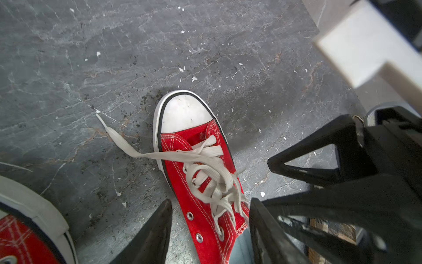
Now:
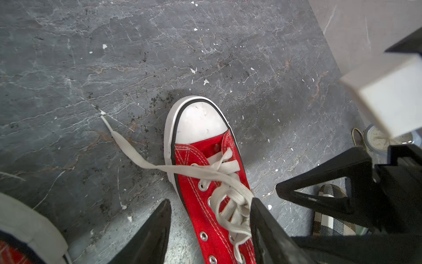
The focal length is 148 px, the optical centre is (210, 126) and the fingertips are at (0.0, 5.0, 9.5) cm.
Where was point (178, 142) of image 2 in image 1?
[163, 132]
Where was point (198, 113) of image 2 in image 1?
[182, 105]
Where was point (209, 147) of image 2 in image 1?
[195, 135]
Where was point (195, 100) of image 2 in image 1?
[178, 93]
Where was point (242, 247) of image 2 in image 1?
[220, 220]
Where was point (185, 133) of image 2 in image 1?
[170, 123]
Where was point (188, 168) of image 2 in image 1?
[172, 154]
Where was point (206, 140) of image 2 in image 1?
[190, 128]
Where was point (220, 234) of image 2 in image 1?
[203, 212]
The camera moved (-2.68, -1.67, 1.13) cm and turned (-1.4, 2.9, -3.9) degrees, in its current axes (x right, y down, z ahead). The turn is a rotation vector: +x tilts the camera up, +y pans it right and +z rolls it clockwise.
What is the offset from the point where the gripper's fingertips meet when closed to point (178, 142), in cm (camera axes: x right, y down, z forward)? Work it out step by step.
Same point in image 1: (163, 132)
Lens distortion: small
Without the rotation = (163, 132) rotated by (1.4, -2.9, 3.9) degrees = (154, 125)
Shift in x = 154 - 178 = -24 px
Pixels from centre = 154 - 210 = -56 px
Depth = (focal length × move right - pixels from centre × move ahead) / shift = (148 × (-2.68) - (-56) × 1.13) / (-24) = (-396.64 - (-63.28)) / (-24) = -333.36 / (-24) = 13.9 cm
Right of the camera = (x - centre x) × depth / focal length = (178 - 210) × 13.9 / 148 = -3.0 cm
Down from the camera = (y - centre y) × depth / focal length = (142 - 126) × 13.9 / 148 = 1.5 cm
From the fingertips = (right, down, depth) - fingertips = (-3.0, 1.5, 13.9) - (0.0, 5.0, 9.5) = (-3.0, -3.5, 4.4) cm
Between the fingers? no
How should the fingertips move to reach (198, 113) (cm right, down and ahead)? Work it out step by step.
Same point in image 1: (182, 105)
Lens distortion: small
Without the rotation = (182, 105) rotated by (1.4, -2.9, 3.9) degrees = (176, 99)
Shift in x = 176 - 198 = -22 px
Pixels from centre = 176 - 210 = -34 px
Depth = (focal length × move right - pixels from centre × move ahead) / shift = (148 × (-2.68) - (-34) × 1.13) / (-22) = (-396.64 - (-38.42)) / (-22) = -358.22 / (-22) = 16.3 cm
Right of the camera = (x - centre x) × depth / focal length = (198 - 210) × 16.3 / 148 = -1.3 cm
Down from the camera = (y - centre y) × depth / focal length = (113 - 126) × 16.3 / 148 = -1.4 cm
From the fingertips = (right, down, depth) - fingertips = (-1.3, -1.4, 16.3) - (0.0, 5.0, 9.5) = (-1.3, -6.4, 6.8) cm
Between the fingers? no
